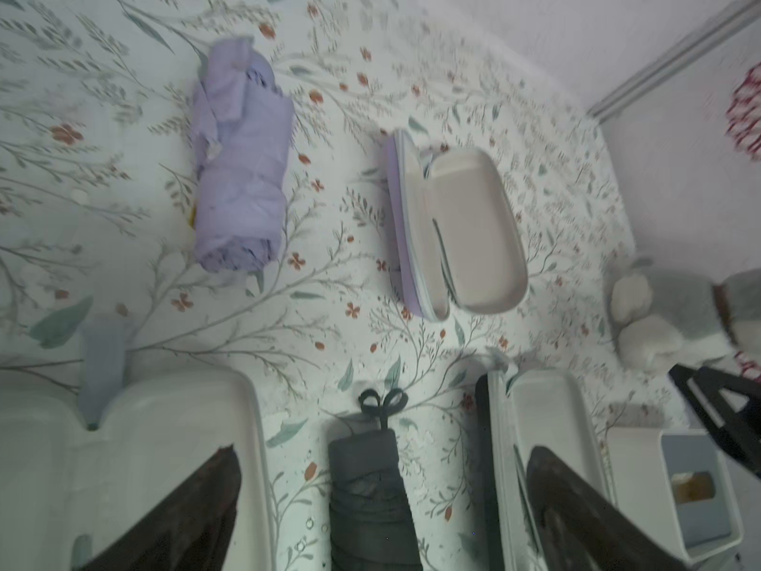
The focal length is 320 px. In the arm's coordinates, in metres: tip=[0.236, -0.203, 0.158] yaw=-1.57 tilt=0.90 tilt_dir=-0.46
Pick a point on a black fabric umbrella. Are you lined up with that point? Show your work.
Black fabric umbrella: at (373, 534)
Spot straight below the gripper: (285, 422)
Error right in the image ≈ 0.058 m
Error up in the image ≈ -0.065 m
Image right, in the arm's axes = (cos(yaw), sin(yaw)) = (cos(-1.57), sin(-1.57)) = (0.001, -1.000)
Image up, in the arm's axes = (-sin(yaw), cos(yaw)) = (1.000, 0.001)
Move = error right × image right + error up × image up = 0.058 × (0.001, -1.000) + (-0.065) × (1.000, 0.001) = (-0.065, -0.058) m
New position = tip + move = (0.236, -0.203) + (-0.065, -0.058) = (0.171, -0.261) m
Distance to move = √((-0.065)² + (-0.058)²) = 0.087 m
Lined up (within 0.02 m)? 0.087 ≥ 0.02, so no
